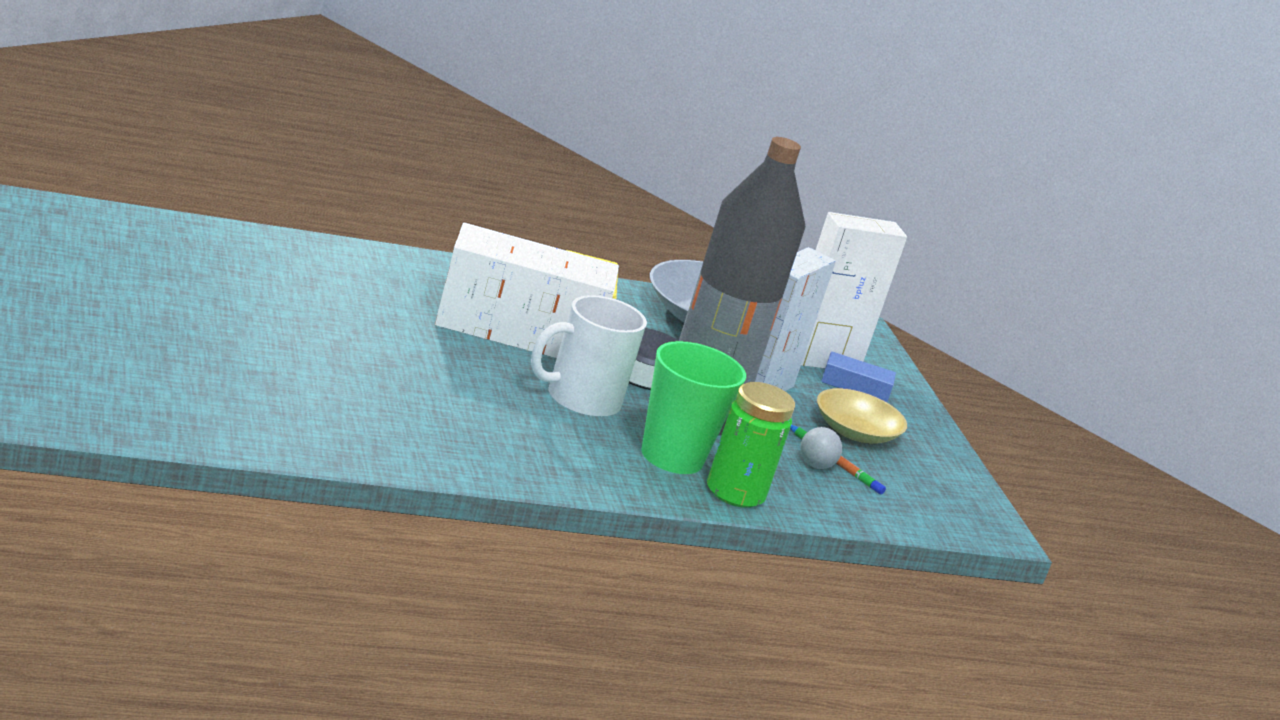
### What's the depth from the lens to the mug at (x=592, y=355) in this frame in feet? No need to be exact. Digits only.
7

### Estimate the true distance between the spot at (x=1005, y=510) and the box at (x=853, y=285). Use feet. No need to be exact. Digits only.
1

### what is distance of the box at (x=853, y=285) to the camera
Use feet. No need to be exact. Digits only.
8

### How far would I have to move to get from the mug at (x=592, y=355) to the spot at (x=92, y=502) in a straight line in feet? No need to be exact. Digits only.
5

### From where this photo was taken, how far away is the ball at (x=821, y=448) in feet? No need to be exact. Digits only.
7

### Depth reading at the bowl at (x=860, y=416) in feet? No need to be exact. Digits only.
8

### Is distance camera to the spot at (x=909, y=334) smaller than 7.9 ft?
No

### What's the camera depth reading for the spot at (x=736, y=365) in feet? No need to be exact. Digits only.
7

